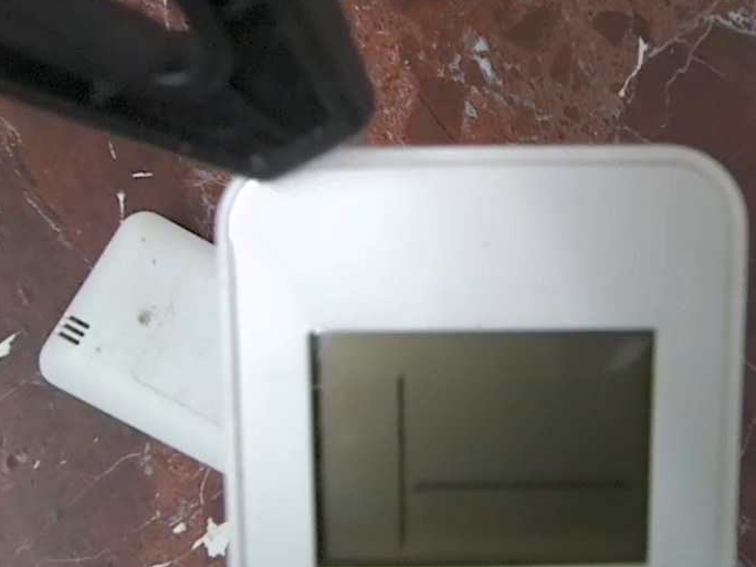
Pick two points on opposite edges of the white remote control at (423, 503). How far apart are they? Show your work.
Actual size ~ 5.3 cm
Opposite edges: (229, 503), (735, 503)
Size in the image = 735 - 229 = 506 px
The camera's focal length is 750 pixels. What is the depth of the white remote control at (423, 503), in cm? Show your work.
Distance from the camera = focal length * actual size / size in the image = 750 * 5.3 / 506 = 7.9 cm
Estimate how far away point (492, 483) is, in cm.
7.9
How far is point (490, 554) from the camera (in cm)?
7.9
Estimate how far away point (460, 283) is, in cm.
7.7
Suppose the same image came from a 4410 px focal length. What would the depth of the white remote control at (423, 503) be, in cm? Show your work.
Distance from the camera = focal length * actual size / size in the image = 4410 * 5.3 / 506 = 46.2 cm
